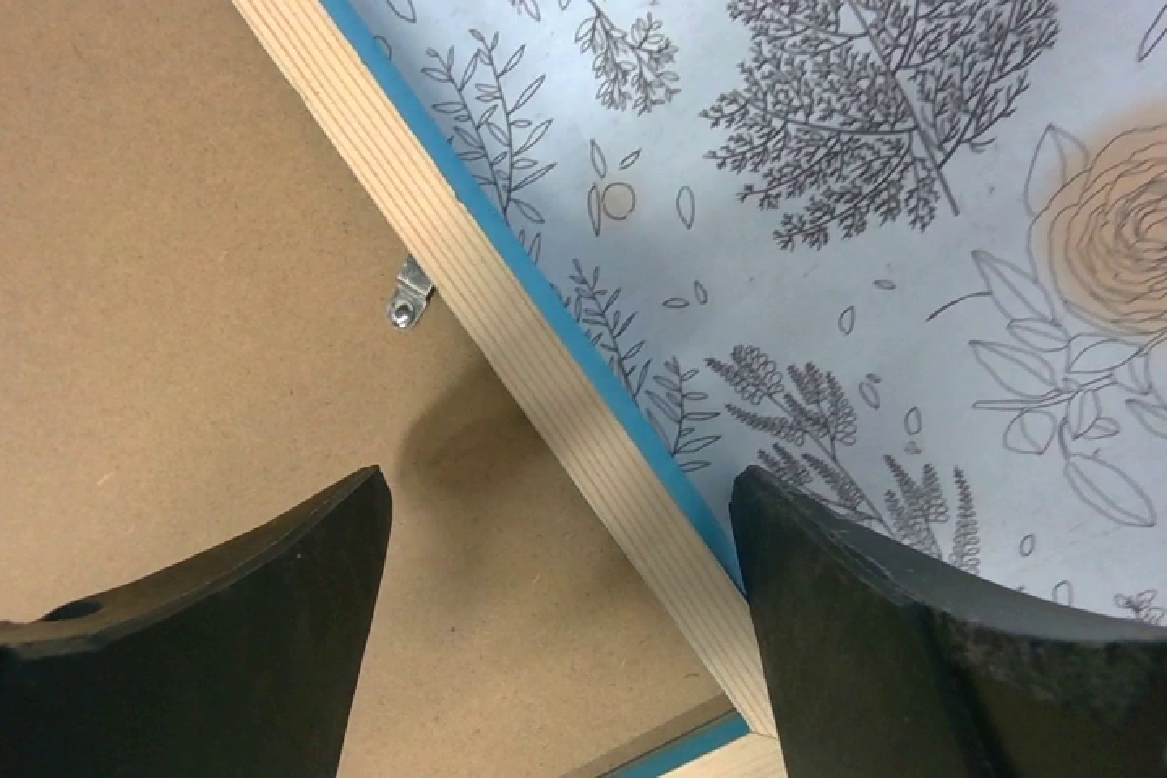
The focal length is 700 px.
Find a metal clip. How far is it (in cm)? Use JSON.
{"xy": [409, 295], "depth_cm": 15.6}
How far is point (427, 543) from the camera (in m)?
0.167
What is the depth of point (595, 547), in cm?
16.1
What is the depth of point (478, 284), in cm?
14.8
